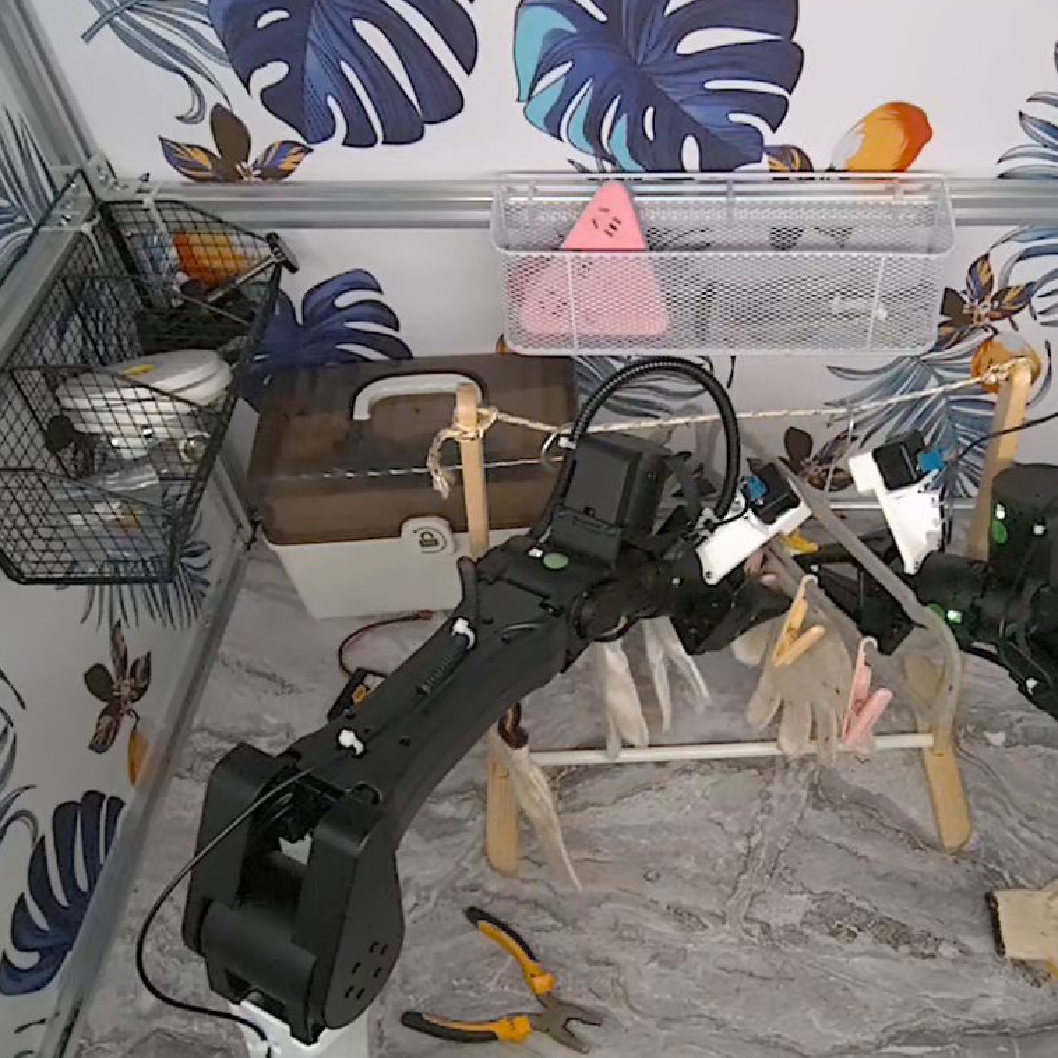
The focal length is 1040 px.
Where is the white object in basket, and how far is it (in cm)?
(151, 399), 81.1 cm
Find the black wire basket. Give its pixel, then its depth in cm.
(77, 434), 84.6 cm
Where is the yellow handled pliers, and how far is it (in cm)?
(550, 1014), 85.8 cm
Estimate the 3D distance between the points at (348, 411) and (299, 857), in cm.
43.1
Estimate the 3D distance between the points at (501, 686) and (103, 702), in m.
0.617
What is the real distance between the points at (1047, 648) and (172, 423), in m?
0.685
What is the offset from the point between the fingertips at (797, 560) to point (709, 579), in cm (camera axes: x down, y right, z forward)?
1.7, -6.9, -4.5
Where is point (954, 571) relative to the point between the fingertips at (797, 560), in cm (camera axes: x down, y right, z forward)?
1.3, 9.9, -8.7
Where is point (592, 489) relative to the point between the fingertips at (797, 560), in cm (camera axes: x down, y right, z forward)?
-4.0, -14.8, -12.1
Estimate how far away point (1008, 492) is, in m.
0.656
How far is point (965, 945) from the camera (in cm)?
90.9
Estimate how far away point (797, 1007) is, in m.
0.874
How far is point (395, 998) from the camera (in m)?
0.880
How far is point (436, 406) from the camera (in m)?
1.039
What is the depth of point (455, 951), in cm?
90.4
